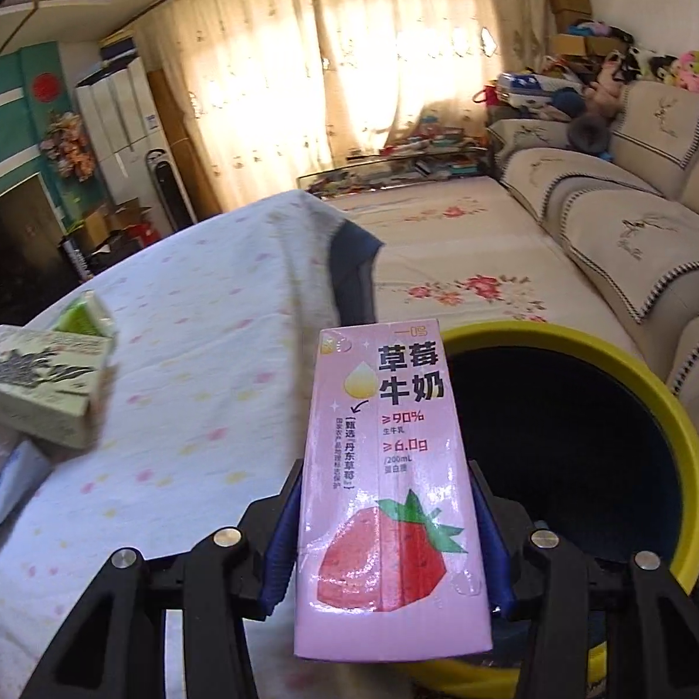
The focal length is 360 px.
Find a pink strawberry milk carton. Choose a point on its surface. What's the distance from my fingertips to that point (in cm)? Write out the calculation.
Where the fingertips would meet: at (387, 480), depth ≈ 12.9 cm
Pink strawberry milk carton: at (389, 467), depth ≈ 10.4 cm
Ahead = object depth - fingertip depth = 10.4 - 12.9 = -2.5 cm
Right of the fingertips ≈ 0.0 cm
Down from the fingertips ≈ -1.1 cm
Total distance = sqrt(ahead^2 + right^2 + down^2) = sqrt((-2.5)^2 + 0.0^2 + (-1.1)^2) = 2.7 cm
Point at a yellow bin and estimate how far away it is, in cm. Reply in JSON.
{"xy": [672, 406], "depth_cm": 17.2}
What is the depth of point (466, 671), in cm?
11.3
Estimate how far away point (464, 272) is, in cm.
121.3
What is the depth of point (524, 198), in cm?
145.6
